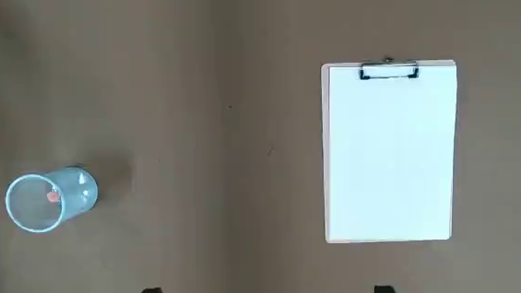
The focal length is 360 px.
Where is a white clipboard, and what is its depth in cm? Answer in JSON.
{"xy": [389, 153], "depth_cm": 60.9}
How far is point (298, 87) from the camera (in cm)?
59.5
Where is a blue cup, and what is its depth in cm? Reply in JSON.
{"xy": [46, 202], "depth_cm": 58.2}
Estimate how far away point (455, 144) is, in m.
0.604
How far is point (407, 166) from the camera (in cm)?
61.1
